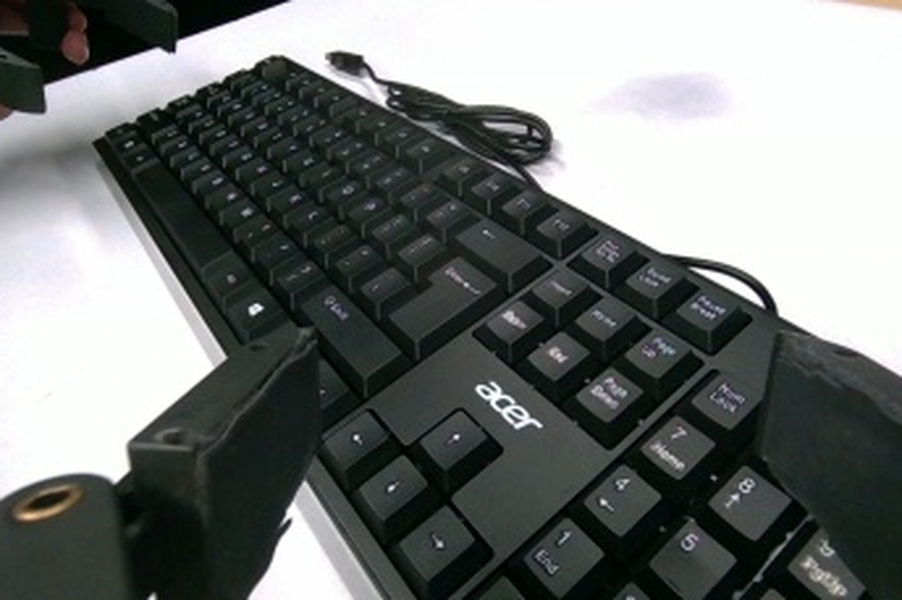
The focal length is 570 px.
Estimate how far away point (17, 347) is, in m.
0.234
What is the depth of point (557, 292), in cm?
17.9
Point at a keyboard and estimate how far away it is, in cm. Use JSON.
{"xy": [549, 493], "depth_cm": 13.7}
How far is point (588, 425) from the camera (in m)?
0.148
